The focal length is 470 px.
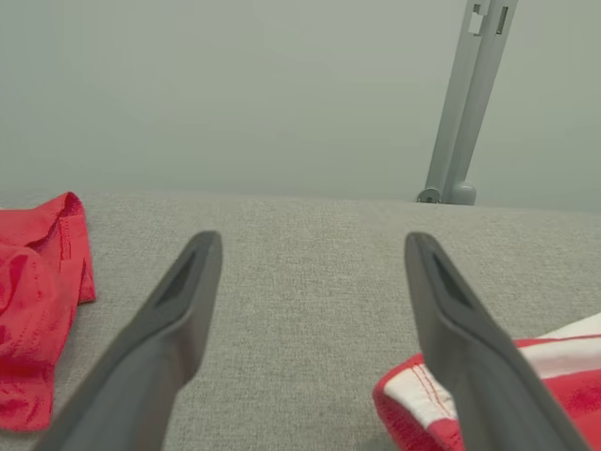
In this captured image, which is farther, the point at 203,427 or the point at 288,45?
the point at 288,45

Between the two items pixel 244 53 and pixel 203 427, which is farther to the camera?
pixel 244 53

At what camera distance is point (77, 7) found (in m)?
0.565

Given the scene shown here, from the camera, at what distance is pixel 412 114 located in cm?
64.8

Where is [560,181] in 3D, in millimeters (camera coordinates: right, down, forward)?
(412, -71, 724)

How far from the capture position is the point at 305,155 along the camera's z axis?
67.6 cm

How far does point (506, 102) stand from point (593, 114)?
13.4 cm

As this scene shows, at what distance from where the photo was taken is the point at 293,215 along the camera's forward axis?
0.365 m

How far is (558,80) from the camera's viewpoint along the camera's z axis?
0.641 metres

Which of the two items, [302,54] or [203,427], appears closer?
[203,427]

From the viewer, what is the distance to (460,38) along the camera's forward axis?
601 mm

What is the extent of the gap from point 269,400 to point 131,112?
535 mm

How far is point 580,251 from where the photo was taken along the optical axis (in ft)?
1.138

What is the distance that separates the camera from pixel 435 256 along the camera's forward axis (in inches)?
3.77

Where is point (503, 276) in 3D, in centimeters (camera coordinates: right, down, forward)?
(13.5, 3.4, 30.6)

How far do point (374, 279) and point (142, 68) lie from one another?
1.549 feet

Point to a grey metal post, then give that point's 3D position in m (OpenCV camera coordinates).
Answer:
(473,57), at (0.234, -0.227, 0.616)

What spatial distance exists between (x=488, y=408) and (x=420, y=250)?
0.121 ft
